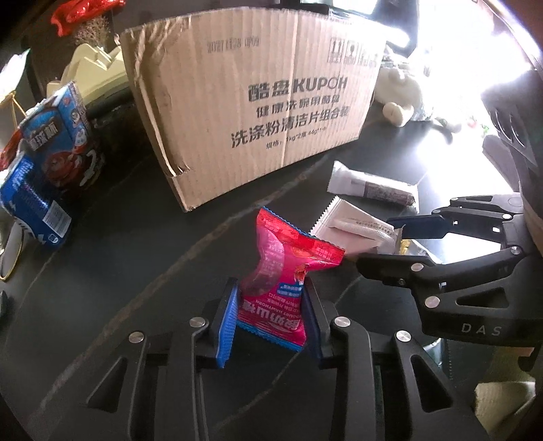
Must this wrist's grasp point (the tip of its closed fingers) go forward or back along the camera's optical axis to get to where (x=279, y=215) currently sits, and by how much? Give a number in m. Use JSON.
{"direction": "forward", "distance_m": 0.049}

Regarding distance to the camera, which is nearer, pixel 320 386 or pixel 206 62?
pixel 206 62

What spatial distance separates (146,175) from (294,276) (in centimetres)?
20.1

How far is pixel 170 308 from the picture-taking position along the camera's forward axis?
0.134m

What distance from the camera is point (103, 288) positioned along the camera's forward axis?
0.445 ft

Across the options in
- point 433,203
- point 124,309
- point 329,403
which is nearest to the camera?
point 329,403

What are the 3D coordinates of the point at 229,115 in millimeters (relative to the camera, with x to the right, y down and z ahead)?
(-26, -76, 120)

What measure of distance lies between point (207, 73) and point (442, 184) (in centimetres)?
31.8

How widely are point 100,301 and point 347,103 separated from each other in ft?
0.975

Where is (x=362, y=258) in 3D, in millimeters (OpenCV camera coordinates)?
(62, 18, 126)

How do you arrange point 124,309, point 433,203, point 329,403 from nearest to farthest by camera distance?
point 329,403 < point 124,309 < point 433,203

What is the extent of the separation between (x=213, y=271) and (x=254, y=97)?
12.8 cm

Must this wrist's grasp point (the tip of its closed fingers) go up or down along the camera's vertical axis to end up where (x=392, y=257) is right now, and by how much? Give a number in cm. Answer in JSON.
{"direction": "up", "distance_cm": 1.9}

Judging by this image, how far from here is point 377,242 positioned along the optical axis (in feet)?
0.424

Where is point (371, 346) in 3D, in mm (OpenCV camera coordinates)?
(39, 44, 64)

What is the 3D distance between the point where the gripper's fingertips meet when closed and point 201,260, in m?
0.060

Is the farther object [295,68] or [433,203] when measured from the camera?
[433,203]

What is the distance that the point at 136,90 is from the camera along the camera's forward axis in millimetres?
75

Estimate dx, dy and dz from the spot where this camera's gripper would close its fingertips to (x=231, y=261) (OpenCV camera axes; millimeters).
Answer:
(-29, -11, 26)

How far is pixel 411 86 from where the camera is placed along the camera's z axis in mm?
261

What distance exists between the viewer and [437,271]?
0.076 metres

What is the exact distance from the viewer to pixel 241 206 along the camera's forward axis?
18.3 cm

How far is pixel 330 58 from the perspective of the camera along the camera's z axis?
116 millimetres

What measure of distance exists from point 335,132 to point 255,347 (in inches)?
8.51

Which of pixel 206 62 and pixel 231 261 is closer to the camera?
pixel 206 62

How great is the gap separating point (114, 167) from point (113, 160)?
1.4 centimetres

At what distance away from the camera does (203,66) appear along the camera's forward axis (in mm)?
83
